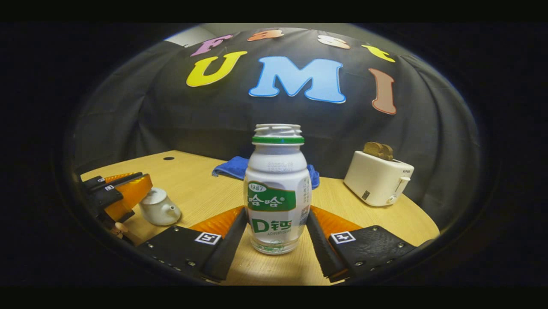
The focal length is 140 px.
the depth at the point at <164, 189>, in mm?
The point at <164, 189> sits about 279 mm away.

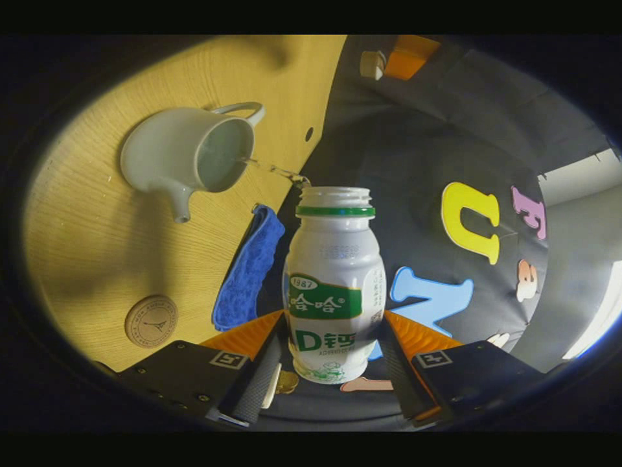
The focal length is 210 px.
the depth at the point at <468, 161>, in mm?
The point at <468, 161> sits about 468 mm away.

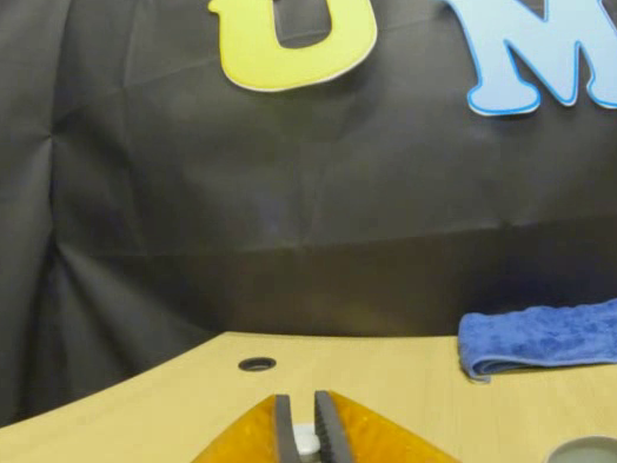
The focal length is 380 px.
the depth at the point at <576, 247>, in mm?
The point at <576, 247> sits about 511 mm away.

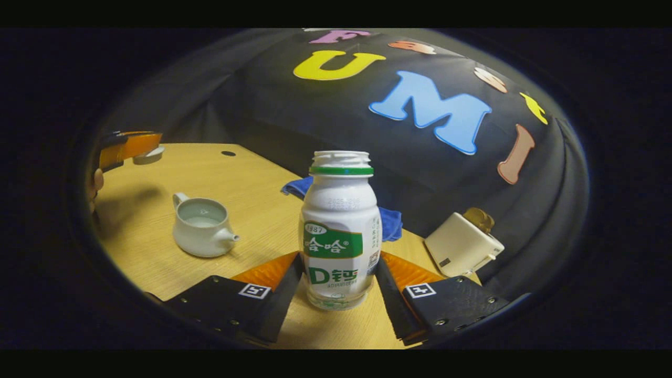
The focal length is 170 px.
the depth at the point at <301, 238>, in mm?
The point at <301, 238> sits about 112 mm away.

